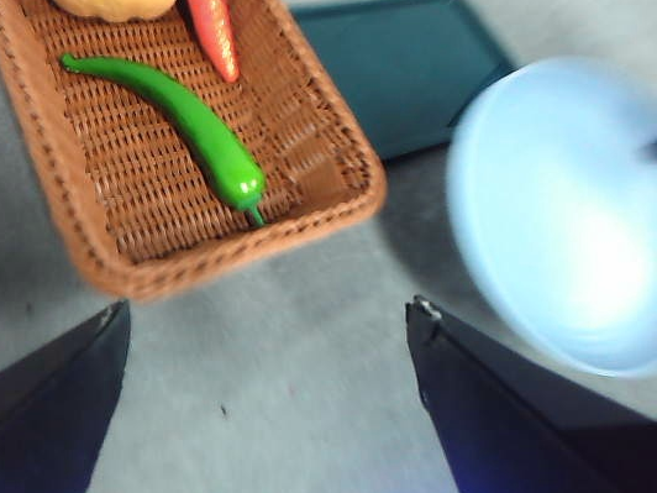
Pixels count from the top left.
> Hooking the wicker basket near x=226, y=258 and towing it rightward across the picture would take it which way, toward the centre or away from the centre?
toward the centre
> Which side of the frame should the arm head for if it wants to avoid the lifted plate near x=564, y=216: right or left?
left
